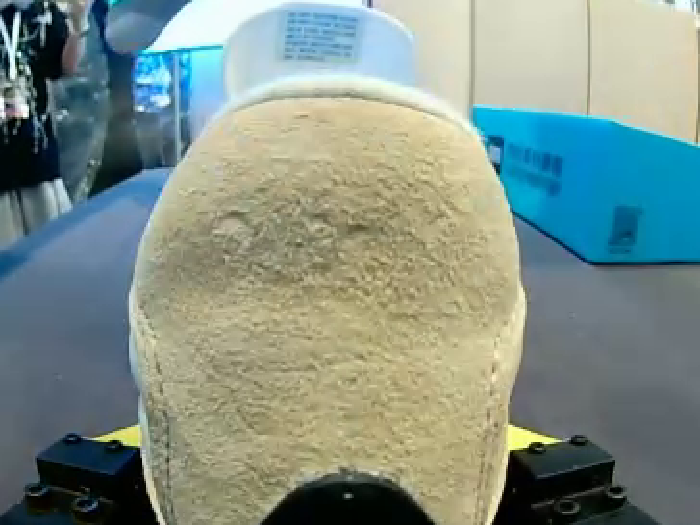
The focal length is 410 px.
- depth excess of point column 66, row 250 over point column 283, row 262: 29 centimetres
- point column 283, row 200 range from camera: 6 centimetres
- viewer distance to point column 562, row 418: 16 centimetres
- range delta point column 118, row 199 minus point column 74, row 306: 32 centimetres
- range point column 118, row 199 to point column 283, row 200: 62 centimetres
